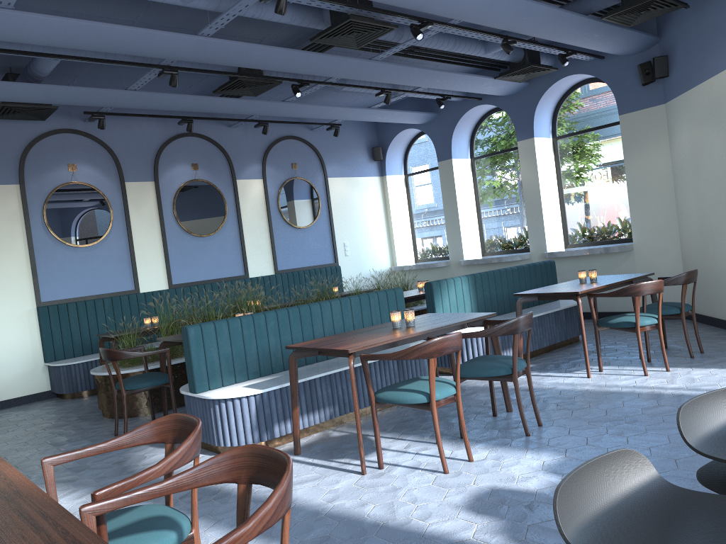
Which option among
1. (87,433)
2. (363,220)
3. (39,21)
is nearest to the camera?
(39,21)

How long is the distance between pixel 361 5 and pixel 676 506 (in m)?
5.14

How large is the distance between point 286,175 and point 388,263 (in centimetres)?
261

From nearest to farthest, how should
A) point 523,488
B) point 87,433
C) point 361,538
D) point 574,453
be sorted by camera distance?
point 361,538
point 523,488
point 574,453
point 87,433

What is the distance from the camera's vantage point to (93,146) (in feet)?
27.4

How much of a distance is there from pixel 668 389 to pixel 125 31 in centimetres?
528

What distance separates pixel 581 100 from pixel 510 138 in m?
1.31

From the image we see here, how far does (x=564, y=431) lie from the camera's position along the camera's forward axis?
4103 millimetres

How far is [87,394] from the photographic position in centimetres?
764

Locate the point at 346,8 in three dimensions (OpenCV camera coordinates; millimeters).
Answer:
(-148, -2333, 5568)

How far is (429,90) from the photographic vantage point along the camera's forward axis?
944cm

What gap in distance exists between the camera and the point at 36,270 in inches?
307

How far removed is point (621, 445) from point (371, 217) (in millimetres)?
8119

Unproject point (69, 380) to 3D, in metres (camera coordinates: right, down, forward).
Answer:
(-3.52, 1.29, 7.52)

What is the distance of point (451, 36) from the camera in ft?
24.1

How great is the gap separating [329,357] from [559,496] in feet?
14.0

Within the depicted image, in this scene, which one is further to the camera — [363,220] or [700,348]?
[363,220]

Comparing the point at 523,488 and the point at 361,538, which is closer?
the point at 361,538

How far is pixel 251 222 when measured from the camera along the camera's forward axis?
9839mm

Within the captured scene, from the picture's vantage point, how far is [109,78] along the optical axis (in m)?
7.93

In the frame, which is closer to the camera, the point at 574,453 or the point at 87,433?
the point at 574,453

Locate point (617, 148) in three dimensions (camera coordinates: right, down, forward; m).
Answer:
(3.54, -1.72, 8.76)

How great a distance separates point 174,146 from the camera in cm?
908
